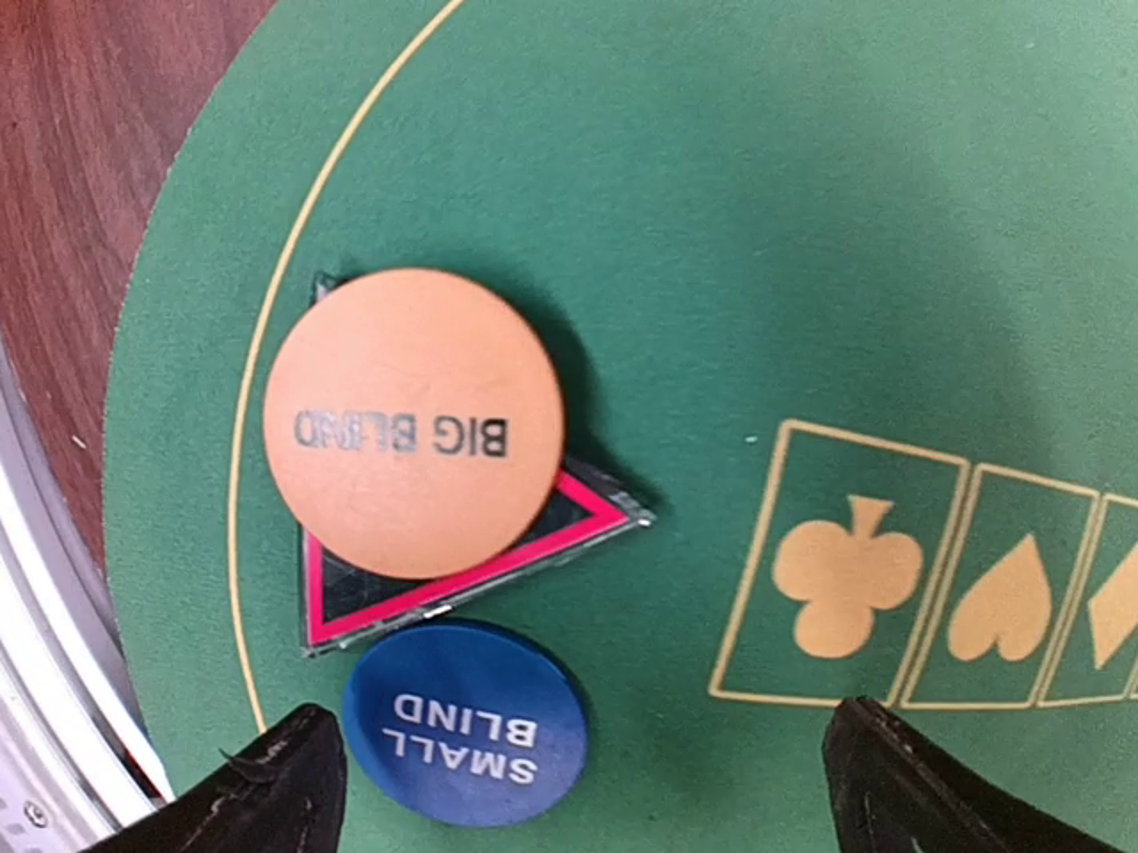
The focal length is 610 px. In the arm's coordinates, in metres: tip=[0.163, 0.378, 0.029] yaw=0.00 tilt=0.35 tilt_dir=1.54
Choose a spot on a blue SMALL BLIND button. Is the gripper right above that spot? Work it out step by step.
Blue SMALL BLIND button: pixel (466, 720)
Spot straight below the gripper: (586, 712)
Error right in the image ≈ -0.022 m
Error up in the image ≈ -0.001 m
Image right, in the arm's axes = (cos(yaw), sin(yaw)) = (cos(0.00), sin(0.00)) = (1.000, 0.000)
Image up, in the arm's axes = (-sin(yaw), cos(yaw)) = (0.000, 1.000)
Move = error right × image right + error up × image up = -0.022 × (1.000, 0.000) + (-0.001) × (0.000, 1.000) = (-0.022, -0.001) m
Target = tip + move = (0.163, 0.378) + (-0.022, -0.001) = (0.141, 0.377) m
Length of the move = √((-0.022)² + (-0.001)²) = 0.022 m
Lined up (within 0.02 m)? 0.022 ≥ 0.02, so no
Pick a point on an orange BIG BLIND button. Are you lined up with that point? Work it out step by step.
Orange BIG BLIND button: pixel (415, 423)
Spot straight below the gripper: (586, 712)
Error right in the image ≈ -0.024 m
Error up in the image ≈ 0.055 m
Image right, in the arm's axes = (cos(yaw), sin(yaw)) = (cos(0.00), sin(0.00)) = (1.000, 0.000)
Image up, in the arm's axes = (-sin(yaw), cos(yaw)) = (0.000, 1.000)
Move = error right × image right + error up × image up = -0.024 × (1.000, 0.000) + 0.055 × (0.000, 1.000) = (-0.024, 0.055) m
Target = tip + move = (0.163, 0.378) + (-0.024, 0.055) = (0.139, 0.433) m
Length of the move = √((-0.024)² + 0.055²) = 0.060 m
Lined up (within 0.02 m)? 0.060 ≥ 0.02, so no
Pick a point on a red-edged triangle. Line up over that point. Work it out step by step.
Red-edged triangle: pixel (566, 521)
Spot straight below the gripper: (586, 712)
Error right in the image ≈ -0.002 m
Error up in the image ≈ 0.039 m
Image right, in the arm's axes = (cos(yaw), sin(yaw)) = (cos(0.00), sin(0.00)) = (1.000, 0.000)
Image up, in the arm's axes = (-sin(yaw), cos(yaw)) = (0.000, 1.000)
Move = error right × image right + error up × image up = -0.002 × (1.000, 0.000) + 0.039 × (0.000, 1.000) = (-0.002, 0.039) m
Target = tip + move = (0.163, 0.378) + (-0.002, 0.039) = (0.161, 0.417) m
Length of the move = √((-0.002)² + 0.039²) = 0.039 m
Lined up already (within 0.02 m)? 0.039 ≥ 0.02, so no
